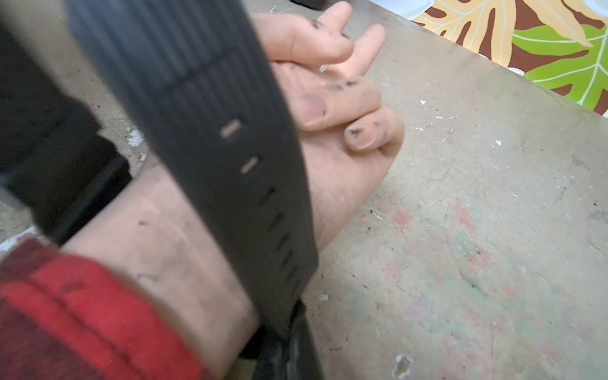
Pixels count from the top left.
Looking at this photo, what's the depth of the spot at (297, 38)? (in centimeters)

Somewhere near 12.1 cm.

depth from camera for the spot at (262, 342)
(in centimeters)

Around 9.1 cm.

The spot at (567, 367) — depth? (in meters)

Approximately 0.158 m.

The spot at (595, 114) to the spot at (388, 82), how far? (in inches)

That's roughly 12.2 in.

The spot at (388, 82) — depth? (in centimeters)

Approximately 29.9 cm.

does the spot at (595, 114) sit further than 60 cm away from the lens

no

